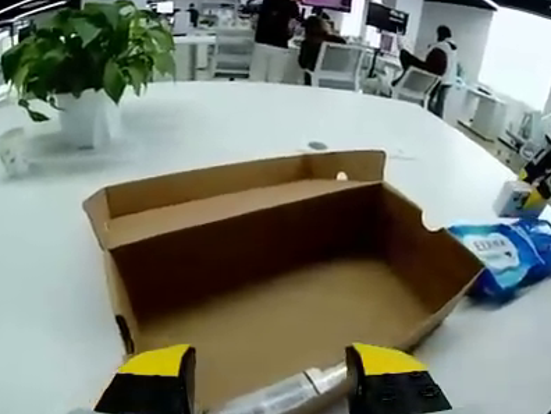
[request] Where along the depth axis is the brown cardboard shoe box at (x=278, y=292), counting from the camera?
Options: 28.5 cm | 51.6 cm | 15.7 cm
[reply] 28.5 cm
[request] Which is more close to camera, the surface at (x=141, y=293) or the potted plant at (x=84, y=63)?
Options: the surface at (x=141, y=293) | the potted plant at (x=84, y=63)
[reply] the surface at (x=141, y=293)
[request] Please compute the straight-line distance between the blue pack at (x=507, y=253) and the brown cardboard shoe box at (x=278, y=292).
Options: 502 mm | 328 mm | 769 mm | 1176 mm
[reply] 328 mm
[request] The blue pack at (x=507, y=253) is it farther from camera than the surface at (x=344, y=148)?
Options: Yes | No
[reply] No
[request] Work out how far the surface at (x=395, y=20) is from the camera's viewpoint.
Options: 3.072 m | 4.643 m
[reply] 3.072 m
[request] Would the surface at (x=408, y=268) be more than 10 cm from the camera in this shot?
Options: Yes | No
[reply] Yes
